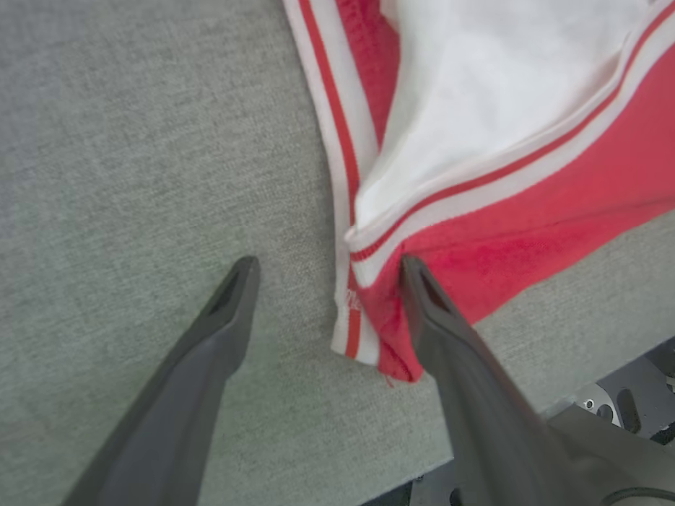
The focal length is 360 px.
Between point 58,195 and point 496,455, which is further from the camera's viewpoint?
point 58,195

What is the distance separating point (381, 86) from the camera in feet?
0.35

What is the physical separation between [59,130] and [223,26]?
55 mm

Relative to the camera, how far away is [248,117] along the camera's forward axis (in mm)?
102

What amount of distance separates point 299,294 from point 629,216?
0.423 ft

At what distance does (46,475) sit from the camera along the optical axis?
103 mm

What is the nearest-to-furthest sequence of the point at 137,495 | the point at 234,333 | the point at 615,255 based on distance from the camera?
1. the point at 137,495
2. the point at 234,333
3. the point at 615,255

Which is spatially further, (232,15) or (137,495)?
(232,15)

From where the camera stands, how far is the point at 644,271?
0.15 metres

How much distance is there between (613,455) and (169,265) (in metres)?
0.40

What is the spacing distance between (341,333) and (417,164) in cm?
5.6

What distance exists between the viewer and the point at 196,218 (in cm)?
10.2

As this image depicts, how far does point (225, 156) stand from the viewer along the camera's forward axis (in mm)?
102

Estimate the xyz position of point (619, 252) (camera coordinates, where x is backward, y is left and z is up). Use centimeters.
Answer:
(-14.5, -11.3, 0.0)

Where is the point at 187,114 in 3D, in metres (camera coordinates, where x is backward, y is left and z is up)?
(-0.098, 0.044, 0.041)

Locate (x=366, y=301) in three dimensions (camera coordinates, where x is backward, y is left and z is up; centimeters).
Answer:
(-10.7, -0.9, -1.4)

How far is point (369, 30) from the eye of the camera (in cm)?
10.4

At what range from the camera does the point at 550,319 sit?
0.466ft

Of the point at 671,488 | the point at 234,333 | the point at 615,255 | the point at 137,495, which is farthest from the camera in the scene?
the point at 671,488

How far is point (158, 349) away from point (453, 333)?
8.6 centimetres

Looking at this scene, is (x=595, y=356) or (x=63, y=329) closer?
(x=63, y=329)

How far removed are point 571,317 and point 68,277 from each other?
180mm

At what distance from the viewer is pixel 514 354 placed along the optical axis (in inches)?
5.52
